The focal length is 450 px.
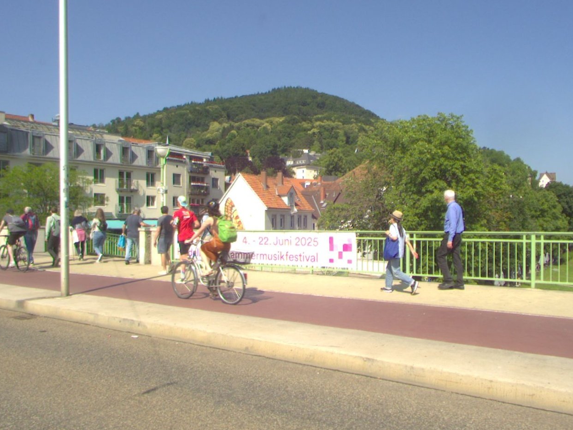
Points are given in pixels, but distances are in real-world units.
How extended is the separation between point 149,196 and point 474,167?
42173 millimetres

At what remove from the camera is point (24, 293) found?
894 centimetres

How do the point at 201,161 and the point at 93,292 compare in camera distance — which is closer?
the point at 93,292

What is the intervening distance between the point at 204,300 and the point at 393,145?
2935cm

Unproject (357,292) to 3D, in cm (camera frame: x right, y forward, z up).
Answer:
(133, 839, -140)

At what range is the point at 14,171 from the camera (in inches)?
1451

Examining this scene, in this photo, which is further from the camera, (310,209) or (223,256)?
(310,209)

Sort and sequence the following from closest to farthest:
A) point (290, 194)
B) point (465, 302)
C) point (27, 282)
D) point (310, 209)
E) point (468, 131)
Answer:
1. point (465, 302)
2. point (27, 282)
3. point (468, 131)
4. point (290, 194)
5. point (310, 209)

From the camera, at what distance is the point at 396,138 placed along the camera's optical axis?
33904 mm

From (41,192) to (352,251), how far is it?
1457 inches

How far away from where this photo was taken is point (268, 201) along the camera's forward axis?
52.0 meters

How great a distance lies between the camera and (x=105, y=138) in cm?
5726

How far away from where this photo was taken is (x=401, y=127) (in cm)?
3437

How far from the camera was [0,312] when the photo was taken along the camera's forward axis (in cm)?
813

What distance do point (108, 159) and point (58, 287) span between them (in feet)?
149

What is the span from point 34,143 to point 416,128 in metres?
37.5

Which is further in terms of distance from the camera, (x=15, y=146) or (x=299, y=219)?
(x=299, y=219)

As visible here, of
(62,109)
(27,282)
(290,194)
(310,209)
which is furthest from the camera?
(310,209)

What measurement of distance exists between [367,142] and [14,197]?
92.6 feet

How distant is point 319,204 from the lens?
67794 mm

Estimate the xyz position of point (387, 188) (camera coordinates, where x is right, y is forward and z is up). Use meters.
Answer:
(7.78, 34.33, 1.96)

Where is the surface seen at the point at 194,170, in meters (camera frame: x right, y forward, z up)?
(-11.84, 59.44, 5.60)

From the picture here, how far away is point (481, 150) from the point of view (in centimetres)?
3120
